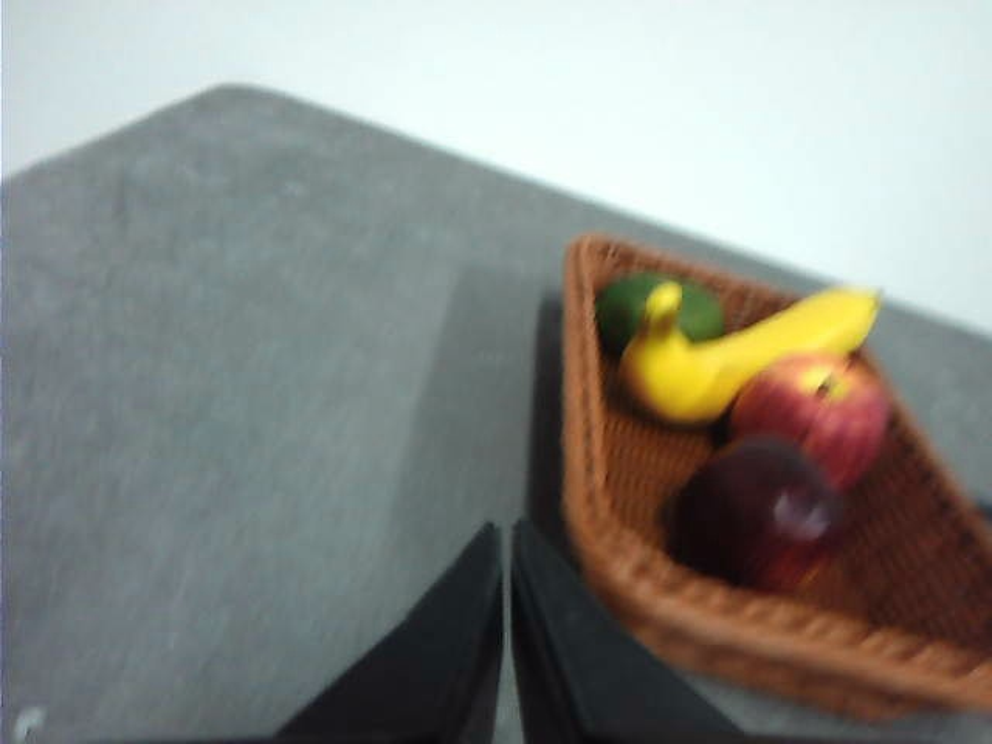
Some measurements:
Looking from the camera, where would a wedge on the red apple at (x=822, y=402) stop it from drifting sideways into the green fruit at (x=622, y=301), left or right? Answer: left
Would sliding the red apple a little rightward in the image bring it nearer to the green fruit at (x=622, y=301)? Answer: no
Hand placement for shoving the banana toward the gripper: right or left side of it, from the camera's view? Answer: right
